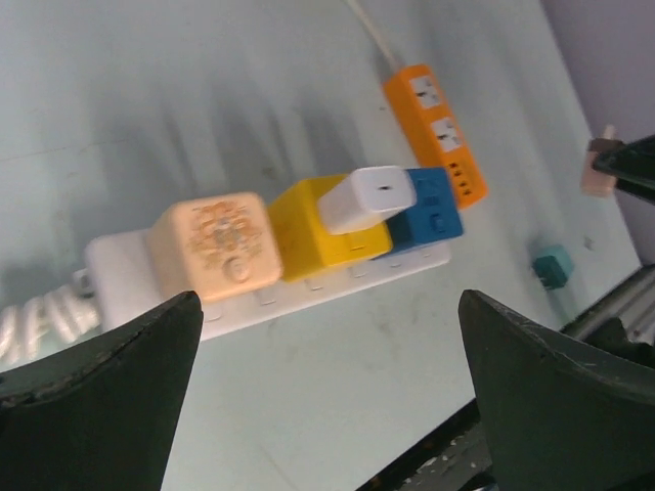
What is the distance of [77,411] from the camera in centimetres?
7.7

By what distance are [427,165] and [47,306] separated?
1.179ft

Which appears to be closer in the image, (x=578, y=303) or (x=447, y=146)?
(x=447, y=146)

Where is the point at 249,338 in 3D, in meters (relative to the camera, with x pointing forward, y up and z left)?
(0.331, -0.069, 0.059)

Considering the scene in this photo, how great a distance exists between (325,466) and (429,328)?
0.162 m

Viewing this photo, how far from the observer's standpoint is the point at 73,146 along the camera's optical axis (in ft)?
0.969

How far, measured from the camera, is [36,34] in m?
0.298

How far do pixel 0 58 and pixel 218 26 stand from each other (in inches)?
6.44

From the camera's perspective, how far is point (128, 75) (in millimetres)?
326

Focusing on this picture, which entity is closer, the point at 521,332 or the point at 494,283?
the point at 521,332

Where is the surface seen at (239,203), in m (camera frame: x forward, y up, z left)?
(0.252, 0.024, 0.050)

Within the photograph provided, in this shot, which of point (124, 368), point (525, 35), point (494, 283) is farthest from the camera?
point (525, 35)

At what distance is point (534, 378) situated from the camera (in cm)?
9.2

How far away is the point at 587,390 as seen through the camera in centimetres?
7.3

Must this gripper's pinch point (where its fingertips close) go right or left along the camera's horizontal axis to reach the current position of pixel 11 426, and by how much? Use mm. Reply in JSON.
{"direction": "left", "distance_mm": 45}

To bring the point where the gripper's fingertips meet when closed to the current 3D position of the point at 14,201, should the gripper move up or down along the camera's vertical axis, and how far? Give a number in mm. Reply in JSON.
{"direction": "up", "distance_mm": 45}

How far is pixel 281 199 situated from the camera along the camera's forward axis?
29.8cm

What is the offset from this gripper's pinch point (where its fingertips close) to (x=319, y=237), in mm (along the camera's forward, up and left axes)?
(125, 23, 5)

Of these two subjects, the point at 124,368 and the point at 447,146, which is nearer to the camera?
the point at 124,368

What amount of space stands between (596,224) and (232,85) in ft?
1.881

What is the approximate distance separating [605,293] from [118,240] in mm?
645

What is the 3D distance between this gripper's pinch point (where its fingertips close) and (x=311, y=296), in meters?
0.185

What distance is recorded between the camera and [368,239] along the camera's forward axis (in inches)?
11.56

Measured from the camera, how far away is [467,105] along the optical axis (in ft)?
1.780

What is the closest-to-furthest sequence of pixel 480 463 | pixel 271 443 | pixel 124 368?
pixel 124 368
pixel 271 443
pixel 480 463

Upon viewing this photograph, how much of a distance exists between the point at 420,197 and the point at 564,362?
10.06 inches

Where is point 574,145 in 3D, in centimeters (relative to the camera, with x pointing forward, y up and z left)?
(67.1, 15.5, -38.4)
